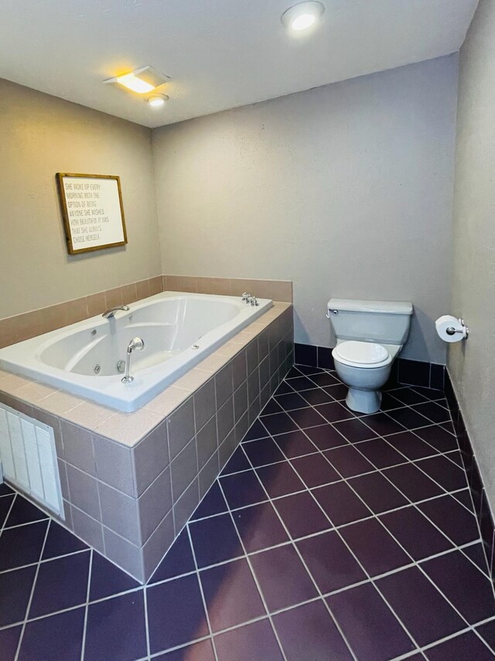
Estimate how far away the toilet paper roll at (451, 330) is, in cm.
178.9
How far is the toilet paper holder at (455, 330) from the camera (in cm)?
176.4
